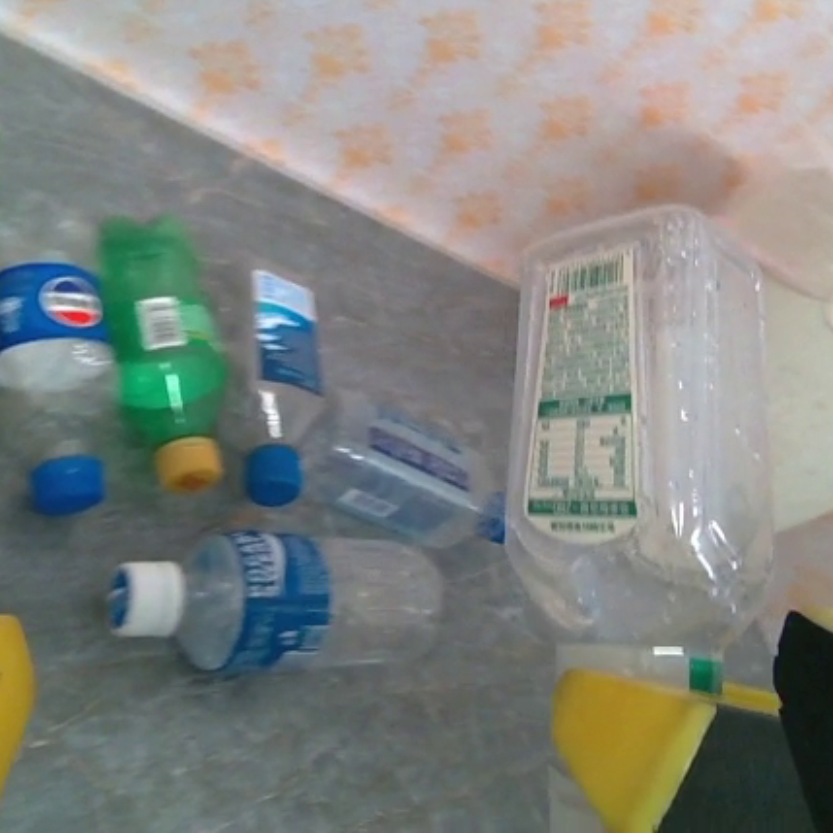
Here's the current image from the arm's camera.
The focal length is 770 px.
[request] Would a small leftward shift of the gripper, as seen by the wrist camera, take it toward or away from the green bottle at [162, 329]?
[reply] toward
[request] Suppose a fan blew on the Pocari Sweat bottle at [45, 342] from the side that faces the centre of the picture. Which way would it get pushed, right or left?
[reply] left
